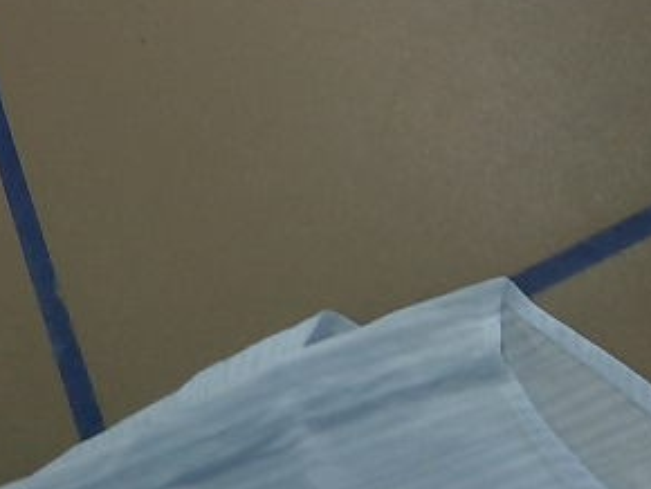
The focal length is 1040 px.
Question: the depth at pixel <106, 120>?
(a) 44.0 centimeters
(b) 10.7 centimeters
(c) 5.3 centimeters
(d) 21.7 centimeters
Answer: a

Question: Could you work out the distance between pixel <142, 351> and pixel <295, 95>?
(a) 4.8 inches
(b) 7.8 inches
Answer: a

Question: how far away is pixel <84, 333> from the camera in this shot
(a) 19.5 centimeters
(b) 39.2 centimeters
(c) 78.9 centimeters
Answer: b

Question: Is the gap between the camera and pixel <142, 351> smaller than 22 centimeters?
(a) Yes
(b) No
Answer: b

